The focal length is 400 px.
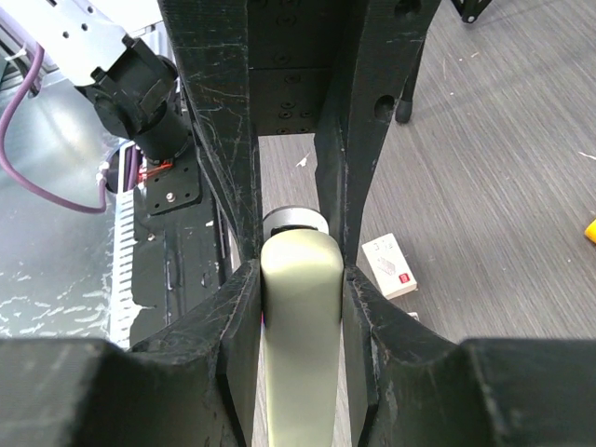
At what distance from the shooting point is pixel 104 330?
43.2 cm

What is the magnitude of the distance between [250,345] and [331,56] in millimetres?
104

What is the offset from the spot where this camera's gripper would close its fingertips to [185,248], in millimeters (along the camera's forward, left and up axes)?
(306, 128, -10)

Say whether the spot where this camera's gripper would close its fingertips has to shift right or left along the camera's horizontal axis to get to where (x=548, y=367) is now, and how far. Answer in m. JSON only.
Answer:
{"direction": "right", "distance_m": 0.018}

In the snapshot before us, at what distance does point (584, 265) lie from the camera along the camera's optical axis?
0.330 m

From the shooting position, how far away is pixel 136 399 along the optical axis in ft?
0.144

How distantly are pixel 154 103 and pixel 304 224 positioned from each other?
337mm

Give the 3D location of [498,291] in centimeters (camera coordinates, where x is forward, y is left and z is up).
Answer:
(34.0, -17.3, -5.8)

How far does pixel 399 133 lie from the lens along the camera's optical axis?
0.450m

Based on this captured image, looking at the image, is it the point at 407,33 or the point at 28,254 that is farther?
the point at 28,254

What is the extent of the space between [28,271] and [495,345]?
0.590 m

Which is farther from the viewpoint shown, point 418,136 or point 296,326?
point 418,136

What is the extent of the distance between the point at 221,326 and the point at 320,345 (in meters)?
0.069

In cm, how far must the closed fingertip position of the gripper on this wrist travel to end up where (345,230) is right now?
2.3

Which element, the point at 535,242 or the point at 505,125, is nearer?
the point at 535,242

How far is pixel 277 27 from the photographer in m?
0.131

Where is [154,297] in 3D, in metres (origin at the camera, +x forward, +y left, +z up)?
(0.434, 0.153, -0.079)

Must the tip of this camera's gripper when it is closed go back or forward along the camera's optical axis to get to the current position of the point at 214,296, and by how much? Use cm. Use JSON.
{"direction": "back", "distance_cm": 4.4}

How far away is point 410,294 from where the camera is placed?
0.361 meters

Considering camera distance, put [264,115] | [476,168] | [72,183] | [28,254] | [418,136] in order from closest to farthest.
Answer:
[264,115]
[476,168]
[418,136]
[28,254]
[72,183]

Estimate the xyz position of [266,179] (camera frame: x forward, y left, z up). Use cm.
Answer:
(47.2, 3.6, 5.2)

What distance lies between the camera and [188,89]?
121 mm

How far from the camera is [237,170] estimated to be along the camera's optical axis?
0.454 feet

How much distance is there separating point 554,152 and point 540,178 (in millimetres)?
35

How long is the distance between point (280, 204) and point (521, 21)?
1.219 ft

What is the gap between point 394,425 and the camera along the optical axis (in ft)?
0.198

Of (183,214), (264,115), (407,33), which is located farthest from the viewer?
(183,214)
